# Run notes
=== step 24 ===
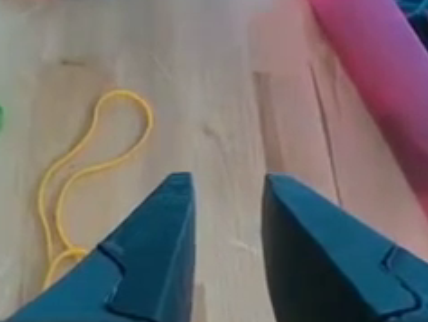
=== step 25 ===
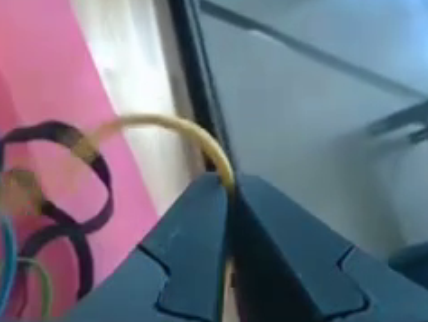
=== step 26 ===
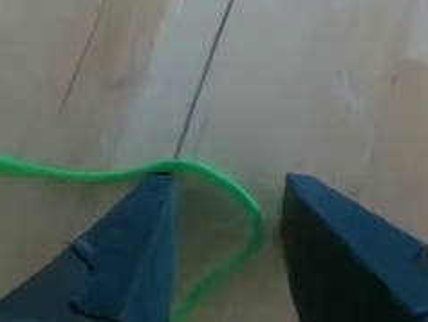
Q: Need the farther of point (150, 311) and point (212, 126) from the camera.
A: Point (212, 126) is the farther one.
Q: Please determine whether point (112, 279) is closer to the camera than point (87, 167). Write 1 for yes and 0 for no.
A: 1
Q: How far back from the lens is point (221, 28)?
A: The camera is 0.112 m from point (221, 28).
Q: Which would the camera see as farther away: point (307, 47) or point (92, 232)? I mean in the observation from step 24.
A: Point (307, 47), I'd say.
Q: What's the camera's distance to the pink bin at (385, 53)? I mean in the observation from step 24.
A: Depth: 0.364 m.
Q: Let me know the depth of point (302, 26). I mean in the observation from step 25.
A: Estimated at 3.056 m.
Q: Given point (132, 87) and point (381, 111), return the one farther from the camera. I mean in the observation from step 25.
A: Looks like point (381, 111).
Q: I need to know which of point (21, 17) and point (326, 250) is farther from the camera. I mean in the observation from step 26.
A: Point (21, 17), it's more distant.
